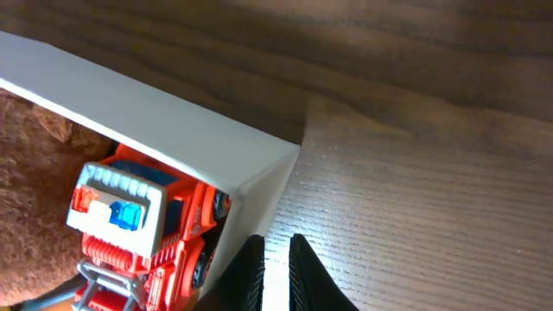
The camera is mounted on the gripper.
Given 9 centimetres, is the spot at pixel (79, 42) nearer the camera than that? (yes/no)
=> No
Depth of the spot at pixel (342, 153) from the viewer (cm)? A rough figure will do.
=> It's about 16 centimetres away.
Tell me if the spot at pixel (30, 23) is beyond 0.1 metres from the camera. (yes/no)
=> Yes
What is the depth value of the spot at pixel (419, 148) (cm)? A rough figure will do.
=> Depth: 15 centimetres.
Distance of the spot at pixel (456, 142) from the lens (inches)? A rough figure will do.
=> Somewhere near 6 inches.
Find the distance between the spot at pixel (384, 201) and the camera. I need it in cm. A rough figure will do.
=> The camera is 15 centimetres from the spot at pixel (384, 201).
